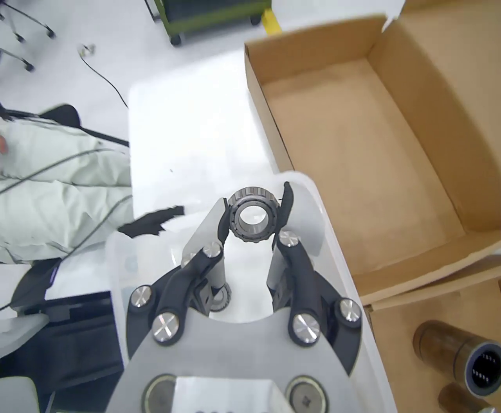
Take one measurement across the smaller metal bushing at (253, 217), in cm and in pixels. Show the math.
True size ~ 3.7 cm
Opposite edges: (253, 186), (253, 241)
Apparent size = 241 - 186 = 55 px
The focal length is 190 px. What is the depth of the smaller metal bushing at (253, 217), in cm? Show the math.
Depth = focal length * true size / apparent size = 190 * 3.7 / 55 = 12.8 cm
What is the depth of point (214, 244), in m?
0.086
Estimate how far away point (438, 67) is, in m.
0.197
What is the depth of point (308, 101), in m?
0.273
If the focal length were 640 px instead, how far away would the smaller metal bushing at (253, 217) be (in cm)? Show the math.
Depth = focal length * true size / apparent size = 640 * 3.7 / 55 = 43.1 cm
